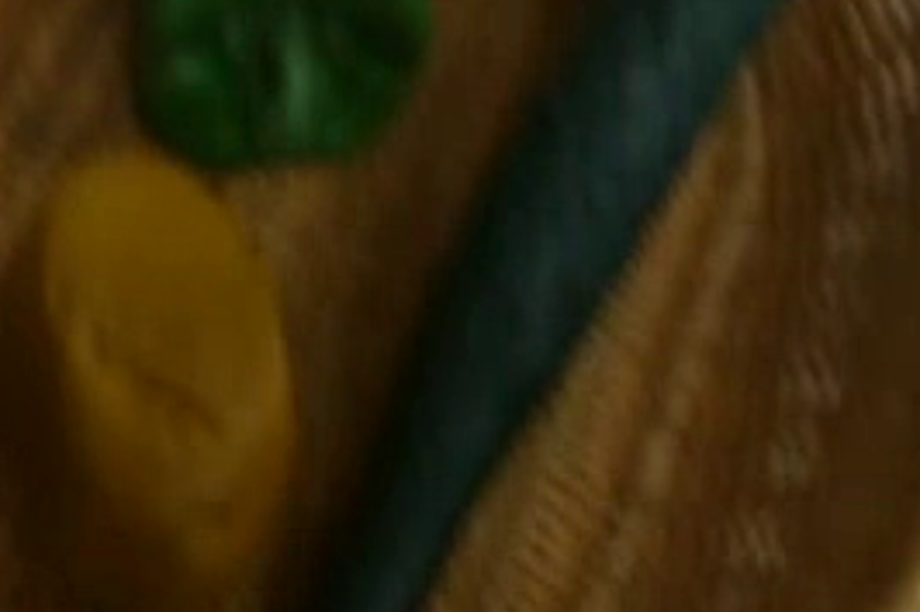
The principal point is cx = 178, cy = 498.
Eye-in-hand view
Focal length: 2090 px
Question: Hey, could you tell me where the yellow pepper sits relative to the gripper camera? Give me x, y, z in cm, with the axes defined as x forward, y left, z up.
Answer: 39.4, 0.2, 2.2

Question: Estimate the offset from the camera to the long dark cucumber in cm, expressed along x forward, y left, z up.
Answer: 41.8, -8.2, 6.1

